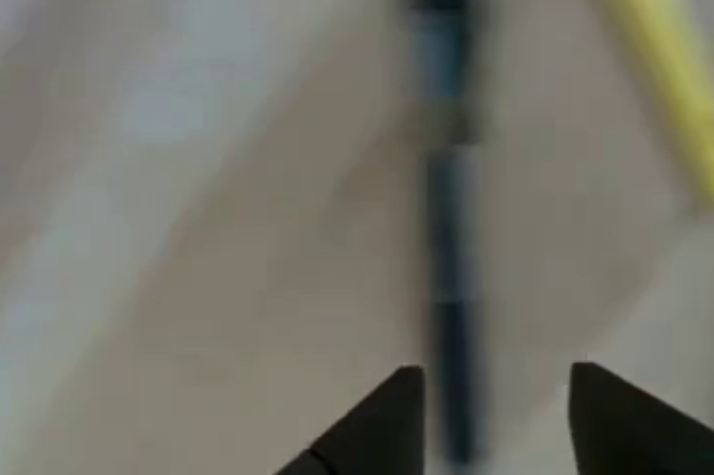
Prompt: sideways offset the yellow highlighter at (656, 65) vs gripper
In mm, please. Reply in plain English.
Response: My estimate is 39mm to the right.

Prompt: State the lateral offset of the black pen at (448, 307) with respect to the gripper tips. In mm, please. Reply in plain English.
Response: Around 7mm to the left.

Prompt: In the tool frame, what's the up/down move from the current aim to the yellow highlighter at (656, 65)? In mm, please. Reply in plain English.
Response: Nudge it 49mm up.

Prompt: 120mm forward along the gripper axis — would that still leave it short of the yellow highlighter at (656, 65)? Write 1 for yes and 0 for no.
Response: 0

